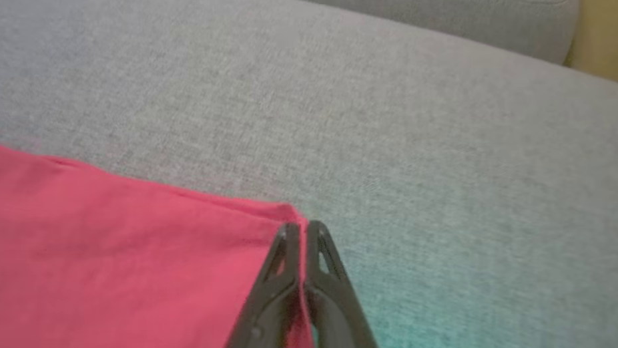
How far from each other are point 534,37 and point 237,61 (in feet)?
0.979

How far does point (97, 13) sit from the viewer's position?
0.172 metres

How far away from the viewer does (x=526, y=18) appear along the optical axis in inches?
12.21

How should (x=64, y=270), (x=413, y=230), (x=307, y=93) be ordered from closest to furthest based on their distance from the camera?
(x=64, y=270)
(x=413, y=230)
(x=307, y=93)

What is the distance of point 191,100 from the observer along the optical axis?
0.140 meters

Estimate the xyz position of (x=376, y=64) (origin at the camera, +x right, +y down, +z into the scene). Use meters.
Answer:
(0.034, -0.055, 0.174)

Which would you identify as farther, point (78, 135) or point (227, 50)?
point (227, 50)

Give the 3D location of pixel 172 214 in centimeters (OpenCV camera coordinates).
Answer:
(-4.5, 1.3, 10.5)

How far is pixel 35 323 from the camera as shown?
81 millimetres

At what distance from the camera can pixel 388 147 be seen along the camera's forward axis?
138mm

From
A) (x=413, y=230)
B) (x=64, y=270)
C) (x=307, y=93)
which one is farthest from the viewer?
(x=307, y=93)

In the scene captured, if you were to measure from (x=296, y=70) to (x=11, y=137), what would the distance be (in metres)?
0.119

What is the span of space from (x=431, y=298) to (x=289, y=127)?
83mm

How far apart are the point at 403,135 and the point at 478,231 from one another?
49 millimetres

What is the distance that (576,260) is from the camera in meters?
0.119

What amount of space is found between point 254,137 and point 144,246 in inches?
2.27

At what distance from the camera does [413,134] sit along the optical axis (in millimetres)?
144

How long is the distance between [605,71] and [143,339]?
42.2 centimetres

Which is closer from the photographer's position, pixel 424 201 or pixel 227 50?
pixel 424 201

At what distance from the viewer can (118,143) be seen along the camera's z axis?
0.122 metres

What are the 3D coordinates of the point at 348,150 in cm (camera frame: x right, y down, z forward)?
(1.6, -0.9, 13.4)

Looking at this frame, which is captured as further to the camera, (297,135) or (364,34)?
(364,34)

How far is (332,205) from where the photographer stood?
0.389 ft
